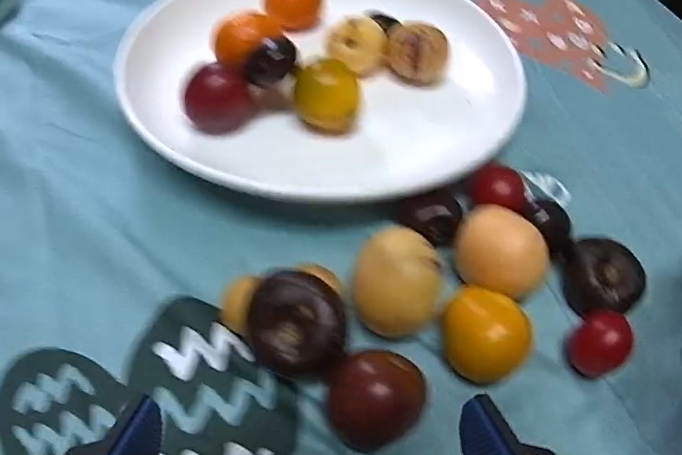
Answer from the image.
(1) In the camera image, which way does the gripper travel when it goes straight from the dark red fruit at (376, 397) over to the small red fruit at (599, 342): left or right?
Solution: right
(2) From the camera's view, to catch the small red fruit at (599, 342) before it topples sideways into the dark red fruit at (376, 397), put the support on its left or right side?
Solution: left
